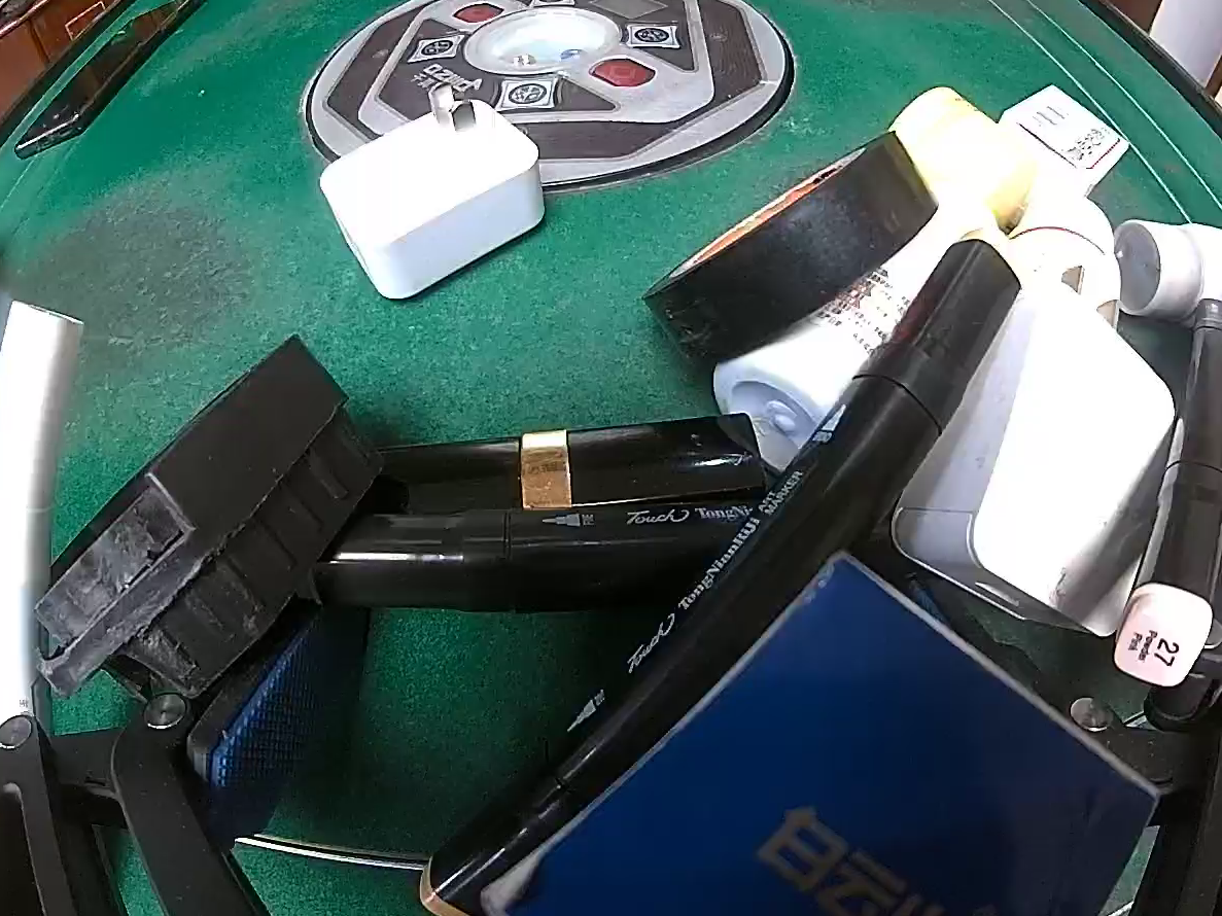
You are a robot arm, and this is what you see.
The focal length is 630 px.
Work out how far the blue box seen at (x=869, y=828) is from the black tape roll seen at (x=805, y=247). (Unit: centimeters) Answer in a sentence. A straight line from the blue box seen at (x=869, y=828) to the black tape roll seen at (x=805, y=247) would be 8.4 cm long.
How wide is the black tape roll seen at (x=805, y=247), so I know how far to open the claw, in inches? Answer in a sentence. The black tape roll seen at (x=805, y=247) is roughly 0.7 in across.
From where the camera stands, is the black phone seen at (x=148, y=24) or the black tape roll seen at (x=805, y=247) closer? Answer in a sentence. The black phone seen at (x=148, y=24) and the black tape roll seen at (x=805, y=247) differ in depth, and the closer of them is the black tape roll.
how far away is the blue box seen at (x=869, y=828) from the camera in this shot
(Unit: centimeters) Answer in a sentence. The camera sees the blue box seen at (x=869, y=828) at a depth of 5.2 cm.
